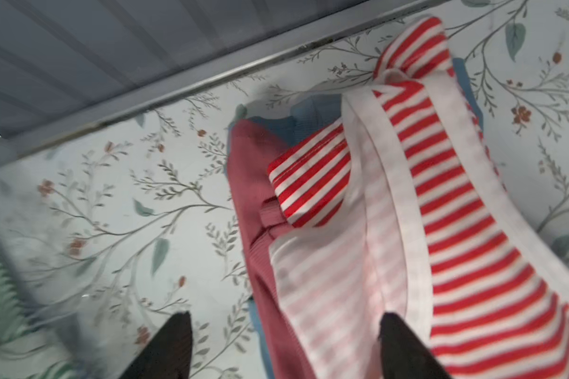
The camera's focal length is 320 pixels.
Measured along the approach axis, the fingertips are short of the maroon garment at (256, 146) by 14 centimetres.
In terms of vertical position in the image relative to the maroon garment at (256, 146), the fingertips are further down.
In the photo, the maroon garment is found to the left of the gripper.
